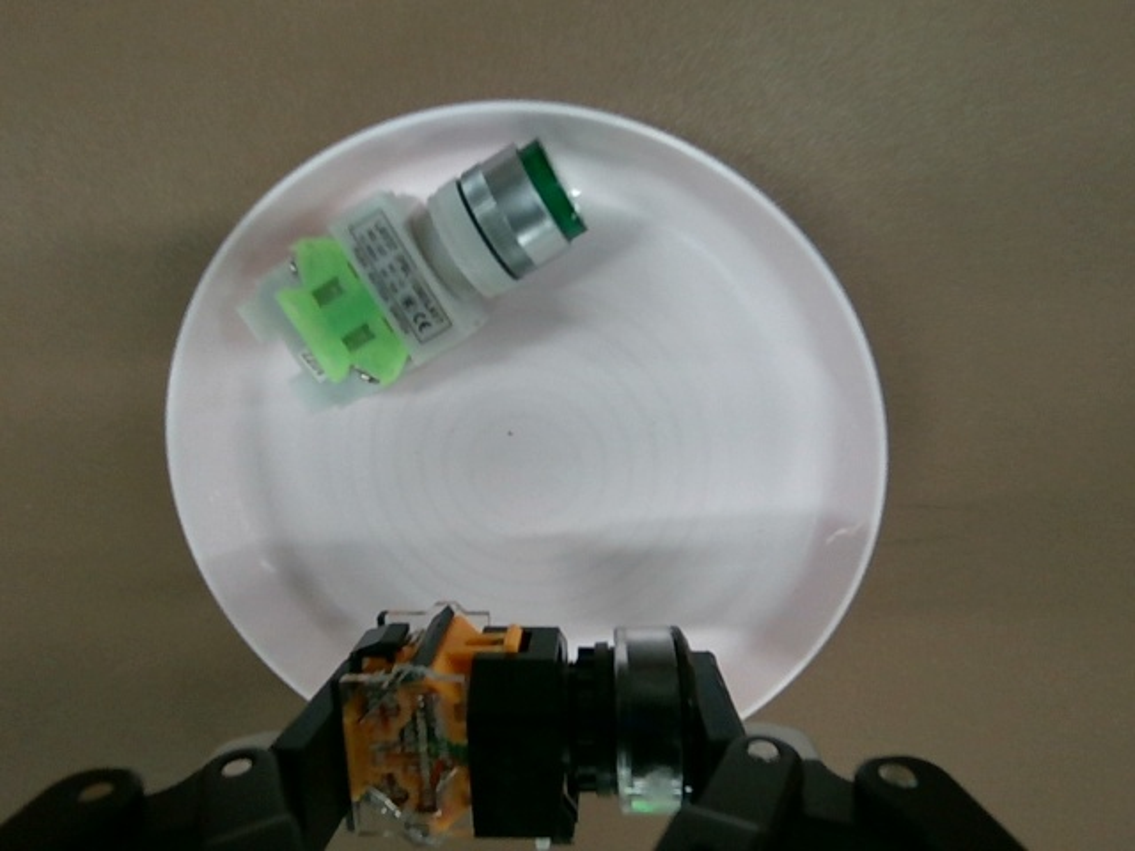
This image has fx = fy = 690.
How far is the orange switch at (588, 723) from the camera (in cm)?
13.0
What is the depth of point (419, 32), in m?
0.162
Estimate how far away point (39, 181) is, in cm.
17.7
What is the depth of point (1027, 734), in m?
0.213
